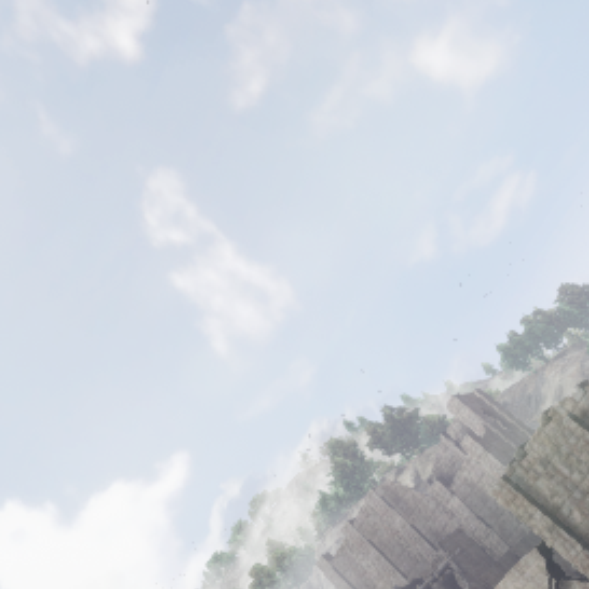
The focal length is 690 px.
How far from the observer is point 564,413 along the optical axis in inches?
1143

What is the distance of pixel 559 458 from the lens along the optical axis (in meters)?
29.8

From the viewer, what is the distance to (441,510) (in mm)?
58452

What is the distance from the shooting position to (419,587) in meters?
50.5

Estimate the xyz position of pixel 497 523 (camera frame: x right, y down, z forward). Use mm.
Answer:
(16226, 18531, 55643)

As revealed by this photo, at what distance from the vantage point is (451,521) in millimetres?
57906

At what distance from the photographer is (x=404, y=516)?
6046 centimetres

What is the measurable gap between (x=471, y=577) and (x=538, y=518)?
20.3 m

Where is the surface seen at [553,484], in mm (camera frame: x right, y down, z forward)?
(11230, 8370, 30397)

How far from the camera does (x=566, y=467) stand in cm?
2970

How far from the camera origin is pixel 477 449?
184ft

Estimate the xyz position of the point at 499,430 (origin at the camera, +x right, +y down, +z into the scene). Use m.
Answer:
(17.64, 11.96, 60.22)

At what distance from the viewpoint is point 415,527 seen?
196ft
